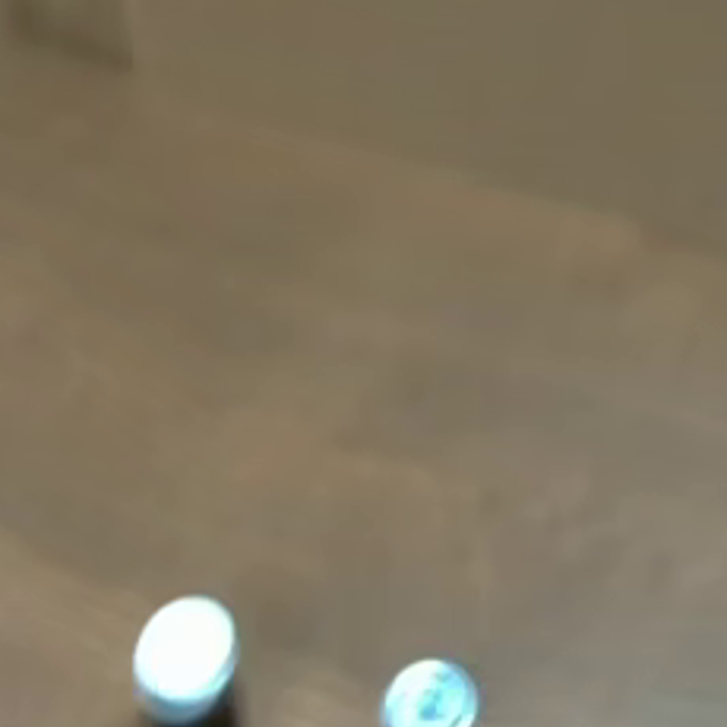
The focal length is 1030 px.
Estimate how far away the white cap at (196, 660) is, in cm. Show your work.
True size ≈ 3.2 cm
Edge pixels: (134, 660), (235, 660)
Apparent size = 235 − 134 = 101 px
Depth = focal length × true size ÷ apparent size = 1030 × 3.2 ÷ 101 = 32.6 cm
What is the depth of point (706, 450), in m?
0.584
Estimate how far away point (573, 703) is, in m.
0.463
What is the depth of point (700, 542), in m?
0.537
